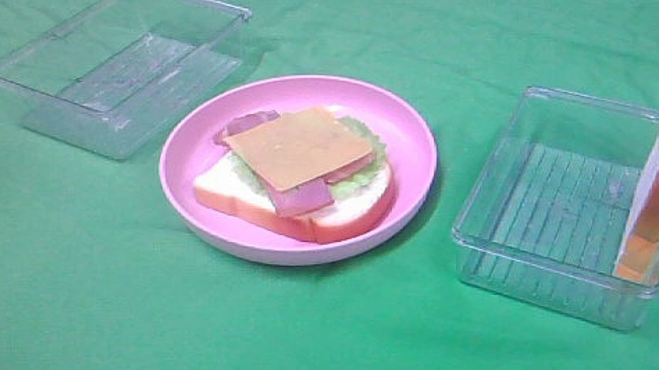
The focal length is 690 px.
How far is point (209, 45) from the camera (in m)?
0.613
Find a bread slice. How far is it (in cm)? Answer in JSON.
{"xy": [227, 189], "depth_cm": 50.3}
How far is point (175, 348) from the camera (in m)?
0.439
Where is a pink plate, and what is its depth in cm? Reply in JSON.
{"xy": [191, 152], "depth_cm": 54.0}
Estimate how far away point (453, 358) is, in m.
0.434
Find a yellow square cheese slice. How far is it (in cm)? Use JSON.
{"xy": [292, 149], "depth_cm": 51.7}
